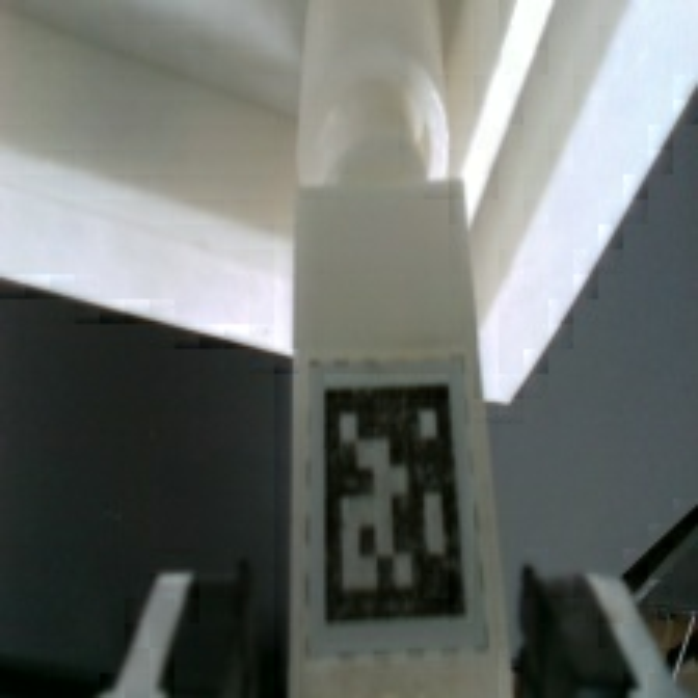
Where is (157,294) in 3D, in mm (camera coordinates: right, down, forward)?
(-51, -7, 127)

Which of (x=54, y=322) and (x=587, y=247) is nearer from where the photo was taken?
(x=587, y=247)

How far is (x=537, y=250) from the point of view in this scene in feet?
0.402

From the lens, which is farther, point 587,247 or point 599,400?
point 599,400

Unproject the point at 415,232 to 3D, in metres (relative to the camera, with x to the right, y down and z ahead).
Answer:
(0.011, -0.011, 0.088)

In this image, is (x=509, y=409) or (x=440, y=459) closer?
(x=440, y=459)

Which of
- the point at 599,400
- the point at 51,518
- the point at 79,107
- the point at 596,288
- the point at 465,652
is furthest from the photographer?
the point at 51,518

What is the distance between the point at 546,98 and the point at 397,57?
3.1 cm

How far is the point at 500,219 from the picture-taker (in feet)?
0.386

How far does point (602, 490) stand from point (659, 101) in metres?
0.164

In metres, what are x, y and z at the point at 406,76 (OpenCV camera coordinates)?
(0.011, -0.031, 0.101)

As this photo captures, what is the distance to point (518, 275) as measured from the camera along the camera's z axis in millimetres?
127

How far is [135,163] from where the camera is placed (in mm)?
116

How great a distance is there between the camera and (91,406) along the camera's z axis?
0.678 feet

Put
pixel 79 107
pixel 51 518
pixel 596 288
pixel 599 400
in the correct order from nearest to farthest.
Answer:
pixel 79 107, pixel 596 288, pixel 599 400, pixel 51 518

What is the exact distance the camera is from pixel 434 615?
72mm

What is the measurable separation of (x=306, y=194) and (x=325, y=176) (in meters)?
0.011

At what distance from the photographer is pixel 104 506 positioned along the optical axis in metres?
0.247

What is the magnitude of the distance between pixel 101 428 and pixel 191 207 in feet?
0.416

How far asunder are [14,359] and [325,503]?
173 millimetres

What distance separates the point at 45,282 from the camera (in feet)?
0.409

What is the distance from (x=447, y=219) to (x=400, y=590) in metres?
0.038

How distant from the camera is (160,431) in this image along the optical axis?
21.6cm
